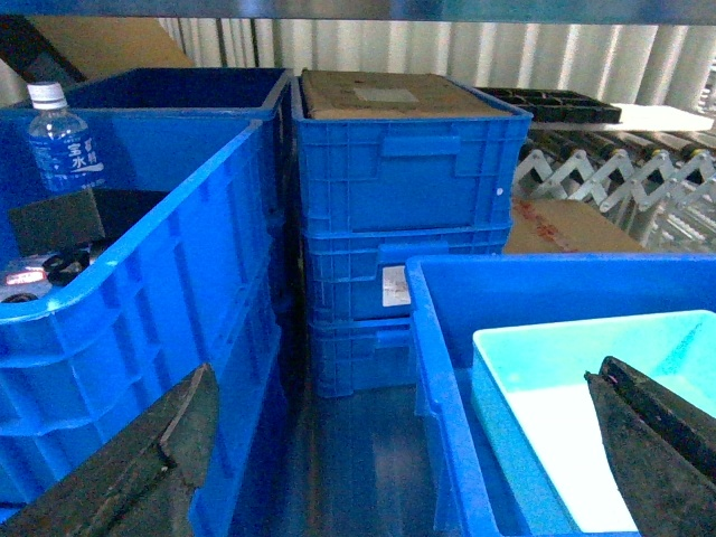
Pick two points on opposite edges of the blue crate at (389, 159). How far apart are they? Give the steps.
Real size ≈ 30.4 cm
Edge pixels: (299, 156), (516, 165)
Size in pixels = sqrt((516 - 299)^2 + (165 - 156)^2) = 217 px
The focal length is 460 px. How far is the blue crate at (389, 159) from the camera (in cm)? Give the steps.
Distance from the camera = focal length * real size / size in pixels = 460 * 30.4 / 217 = 64.4 cm
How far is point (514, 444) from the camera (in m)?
0.429
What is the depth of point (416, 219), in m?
0.653
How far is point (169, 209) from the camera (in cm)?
31.3
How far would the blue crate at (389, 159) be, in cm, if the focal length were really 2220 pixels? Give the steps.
Distance from the camera = focal length * real size / size in pixels = 2220 * 30.4 / 217 = 311.0 cm
